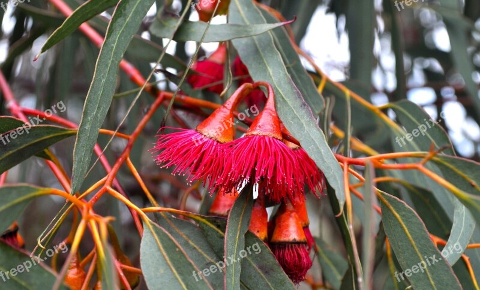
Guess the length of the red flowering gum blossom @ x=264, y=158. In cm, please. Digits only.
4.4
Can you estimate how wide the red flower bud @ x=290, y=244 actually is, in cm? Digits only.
1.4
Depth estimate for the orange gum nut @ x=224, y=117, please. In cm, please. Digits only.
31.6
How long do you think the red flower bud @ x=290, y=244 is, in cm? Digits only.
3.2
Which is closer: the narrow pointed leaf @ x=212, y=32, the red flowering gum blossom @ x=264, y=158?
red flowering gum blossom
